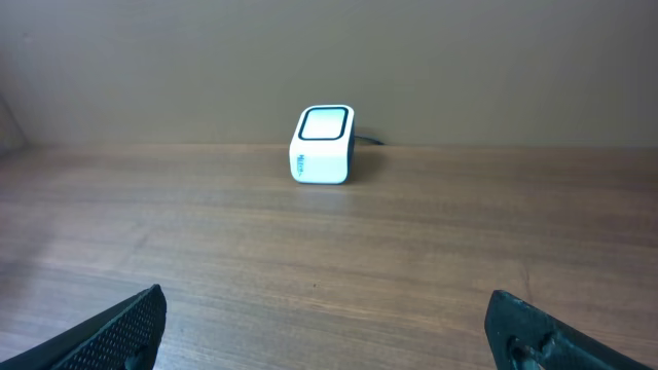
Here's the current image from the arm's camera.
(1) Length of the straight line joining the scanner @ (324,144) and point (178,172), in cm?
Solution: ~30.0 cm.
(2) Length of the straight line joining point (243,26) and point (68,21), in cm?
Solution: ~39.4 cm.
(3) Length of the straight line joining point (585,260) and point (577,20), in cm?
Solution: ~34.8 cm.
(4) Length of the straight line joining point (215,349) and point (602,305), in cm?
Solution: ~33.3 cm.
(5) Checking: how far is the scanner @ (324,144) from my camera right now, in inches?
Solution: ~19.8 in.
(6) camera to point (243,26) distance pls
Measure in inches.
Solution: ~23.2 in.
